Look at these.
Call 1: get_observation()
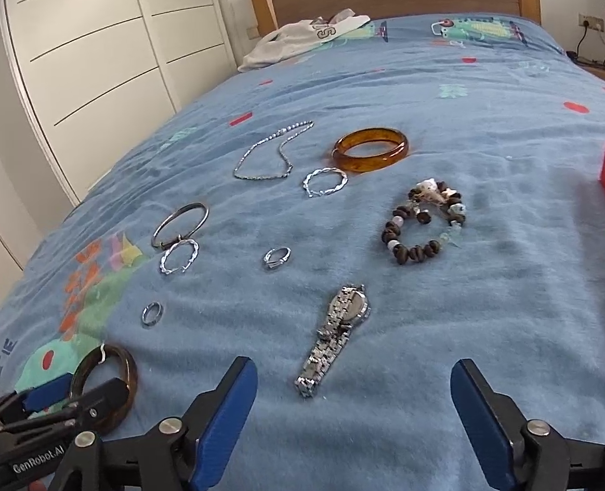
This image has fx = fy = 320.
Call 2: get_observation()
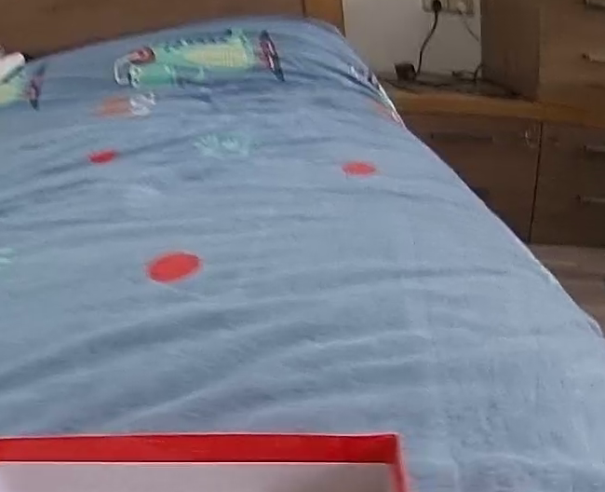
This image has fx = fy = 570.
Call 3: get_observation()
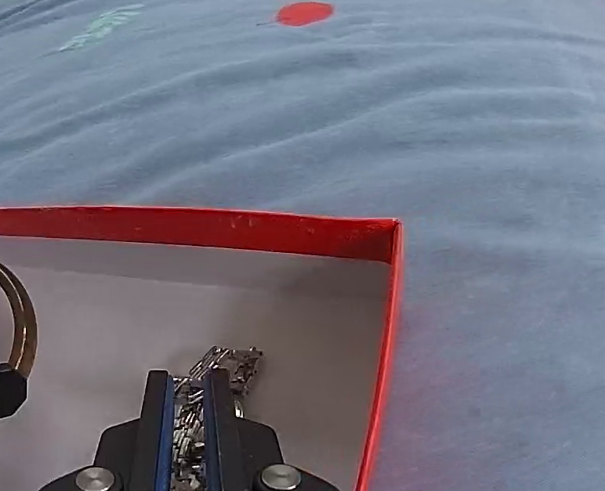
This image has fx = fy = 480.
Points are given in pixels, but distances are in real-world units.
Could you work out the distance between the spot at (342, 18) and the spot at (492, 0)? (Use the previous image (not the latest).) about 0.478 m
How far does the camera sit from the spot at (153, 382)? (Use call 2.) about 0.330 m
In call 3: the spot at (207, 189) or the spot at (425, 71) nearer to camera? the spot at (207, 189)
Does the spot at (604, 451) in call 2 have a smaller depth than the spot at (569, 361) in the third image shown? no
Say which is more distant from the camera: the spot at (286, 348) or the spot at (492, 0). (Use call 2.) the spot at (492, 0)
